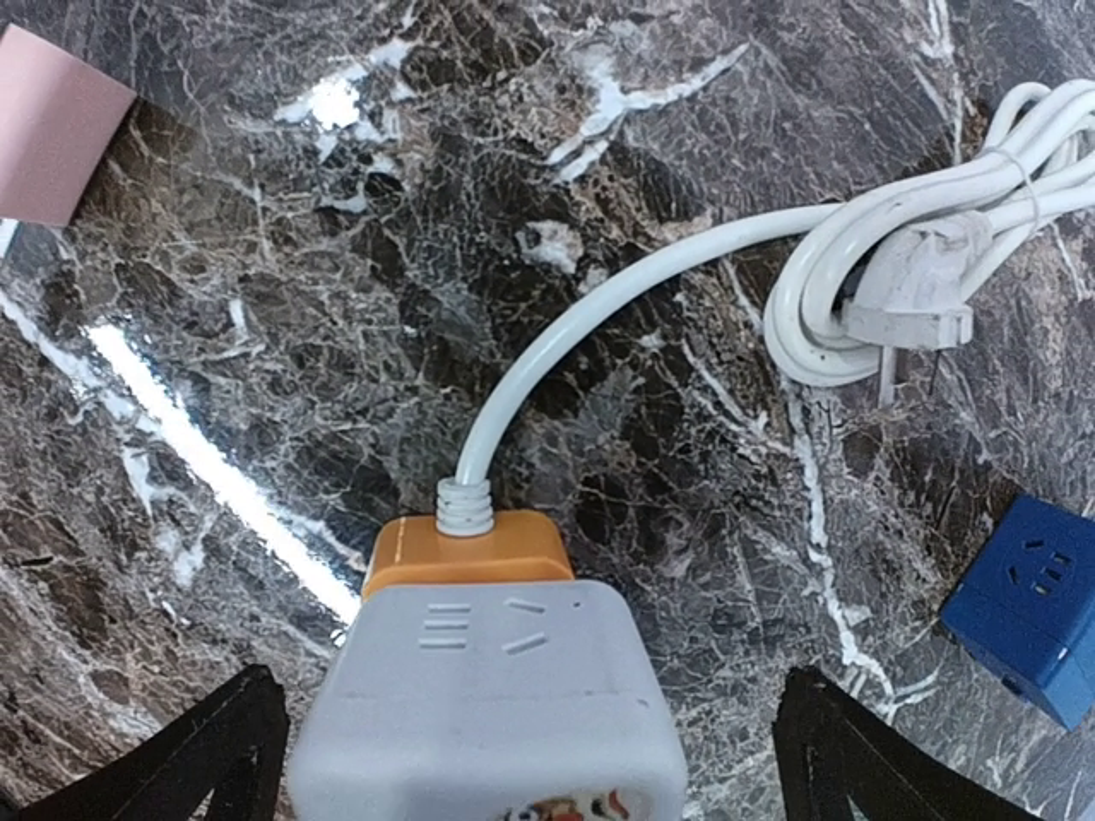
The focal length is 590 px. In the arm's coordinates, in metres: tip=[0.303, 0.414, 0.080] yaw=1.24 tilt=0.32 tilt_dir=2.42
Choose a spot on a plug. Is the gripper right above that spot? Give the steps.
Plug: at (907, 307)
Where the gripper would land: (505, 569)
Gap right in the picture ≈ 0.089 m
Gap up in the picture ≈ 0.071 m
Picture right, in the arm's axes = (cos(yaw), sin(yaw)) = (cos(1.24), sin(1.24)) = (0.325, 0.946)
Picture up, in the arm's axes = (-sin(yaw), cos(yaw)) = (-0.946, 0.325)
Move = gap right · picture right + gap up · picture up = 0.089 · (0.325, 0.946) + 0.071 · (-0.946, 0.325) = (-0.038, 0.107) m
Target = tip + move = (0.303, 0.414) + (-0.038, 0.107) = (0.265, 0.521) m
Length of the move = √((-0.038)² + 0.107²) = 0.114 m
Lined up (within 0.02 m)? 0.114 ≥ 0.02, so no
